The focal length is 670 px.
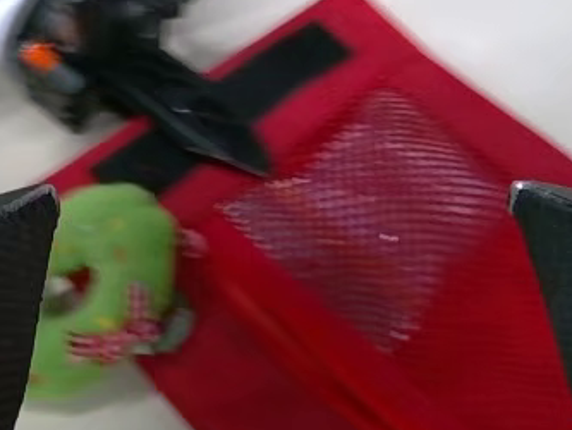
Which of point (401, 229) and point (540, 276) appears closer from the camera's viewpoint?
point (540, 276)

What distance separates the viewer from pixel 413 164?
0.270m

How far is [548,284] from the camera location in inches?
3.82

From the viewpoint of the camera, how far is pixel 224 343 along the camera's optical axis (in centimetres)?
23.5

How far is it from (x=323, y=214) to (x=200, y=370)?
0.241 feet

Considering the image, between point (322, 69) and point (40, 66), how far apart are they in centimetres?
11.8

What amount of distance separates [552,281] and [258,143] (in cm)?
17.7

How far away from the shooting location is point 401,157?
271 mm

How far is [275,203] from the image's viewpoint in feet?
0.843

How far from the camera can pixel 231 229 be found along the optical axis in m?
0.249

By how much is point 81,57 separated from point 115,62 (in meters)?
0.013

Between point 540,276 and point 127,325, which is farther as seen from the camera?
point 127,325

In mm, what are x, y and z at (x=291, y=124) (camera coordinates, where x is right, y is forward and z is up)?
(2, 273, 37)

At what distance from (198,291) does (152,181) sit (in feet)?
0.150

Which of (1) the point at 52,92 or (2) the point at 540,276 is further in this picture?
(1) the point at 52,92

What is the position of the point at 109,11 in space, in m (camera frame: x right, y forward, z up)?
(-0.065, 0.238, 0.075)

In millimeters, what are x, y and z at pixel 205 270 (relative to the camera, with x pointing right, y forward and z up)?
(-30, 245, -20)

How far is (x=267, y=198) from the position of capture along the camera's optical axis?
25.8 centimetres

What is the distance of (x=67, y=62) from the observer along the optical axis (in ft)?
0.816

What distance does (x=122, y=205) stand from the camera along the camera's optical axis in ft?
0.746

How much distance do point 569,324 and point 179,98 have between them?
190mm
